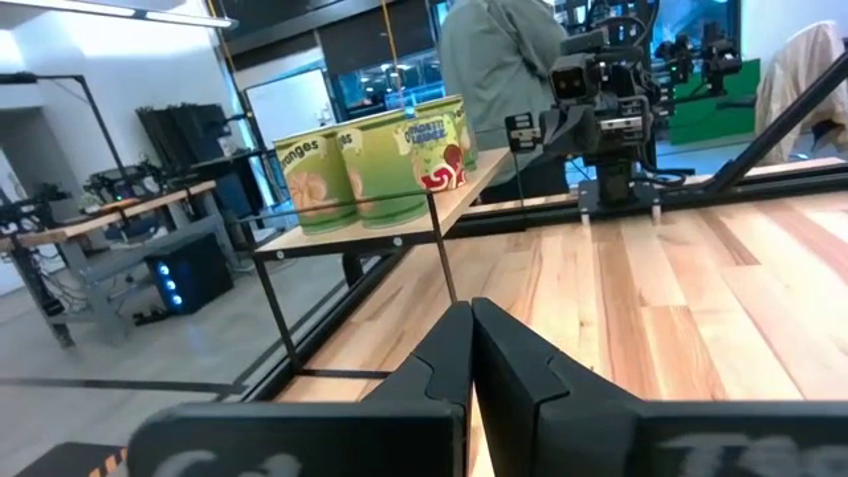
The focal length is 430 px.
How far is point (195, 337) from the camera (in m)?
2.732
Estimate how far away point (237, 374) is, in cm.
217.4
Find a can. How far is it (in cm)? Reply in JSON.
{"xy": [308, 151], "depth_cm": 41.5}
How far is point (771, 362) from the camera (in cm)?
33.2
